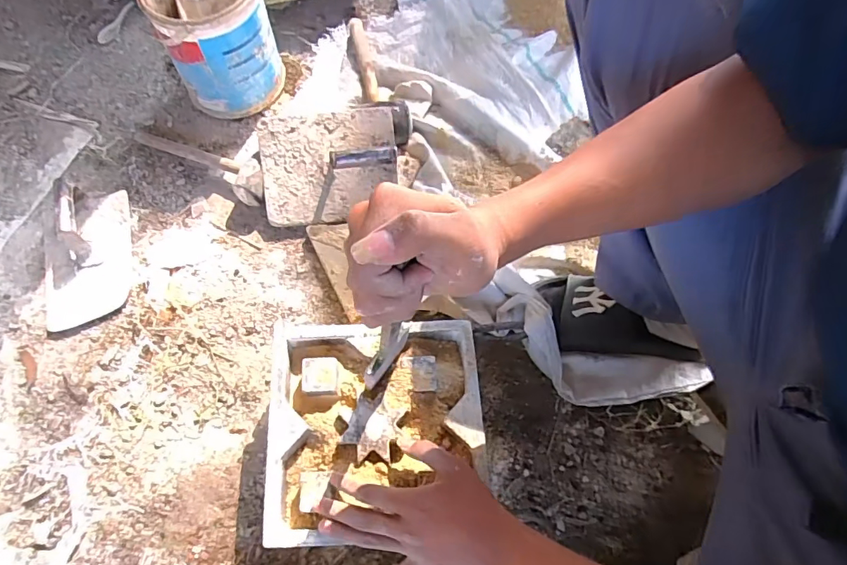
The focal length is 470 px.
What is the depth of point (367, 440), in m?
0.498
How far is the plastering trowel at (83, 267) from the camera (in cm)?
72.7
